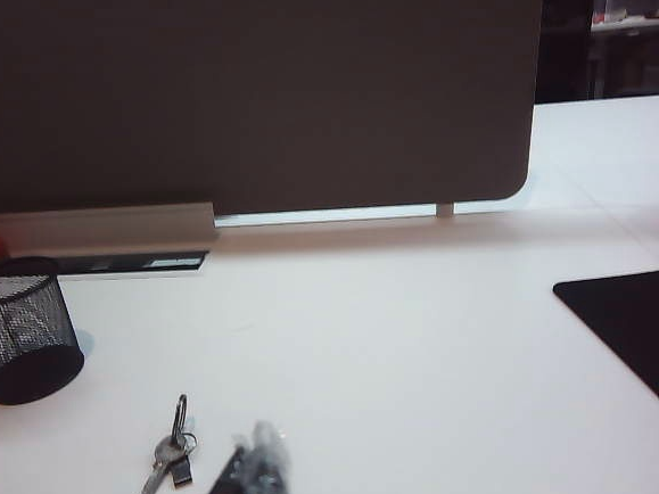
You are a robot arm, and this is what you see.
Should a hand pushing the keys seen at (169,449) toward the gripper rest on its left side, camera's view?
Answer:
yes
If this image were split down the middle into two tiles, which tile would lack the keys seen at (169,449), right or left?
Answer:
right
